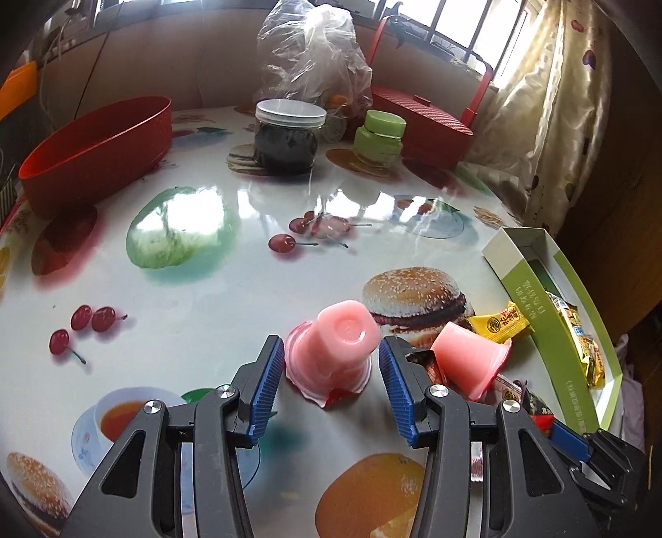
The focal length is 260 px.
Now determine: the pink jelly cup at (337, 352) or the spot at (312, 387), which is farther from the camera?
spot at (312, 387)
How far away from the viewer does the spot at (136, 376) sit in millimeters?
96
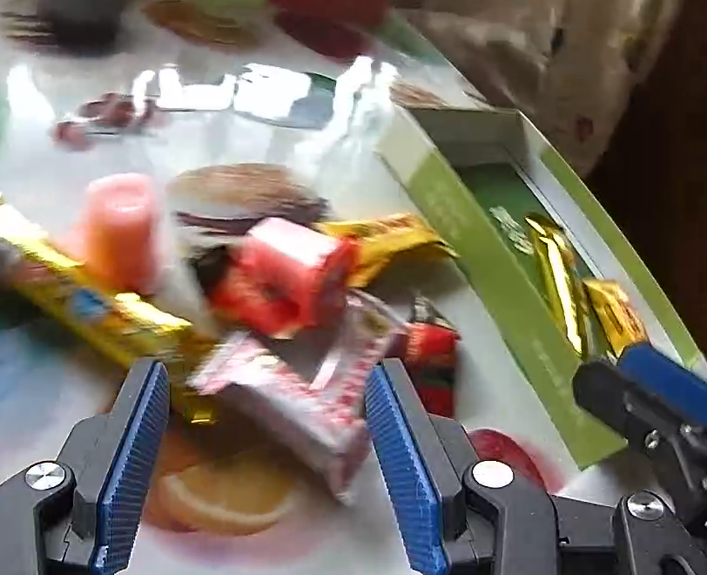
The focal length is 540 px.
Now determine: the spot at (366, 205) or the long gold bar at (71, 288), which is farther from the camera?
spot at (366, 205)
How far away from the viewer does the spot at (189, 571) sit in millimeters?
161
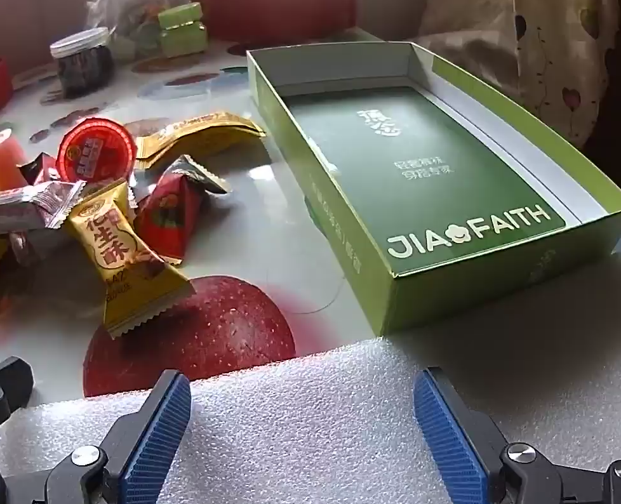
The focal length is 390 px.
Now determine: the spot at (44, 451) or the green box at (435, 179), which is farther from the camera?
green box at (435, 179)
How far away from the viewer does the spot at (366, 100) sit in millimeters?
283
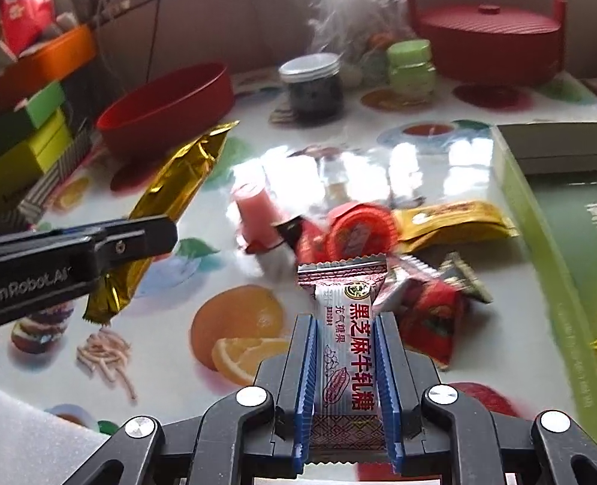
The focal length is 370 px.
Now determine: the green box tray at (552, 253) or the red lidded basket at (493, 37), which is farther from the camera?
red lidded basket
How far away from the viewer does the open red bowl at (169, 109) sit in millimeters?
420
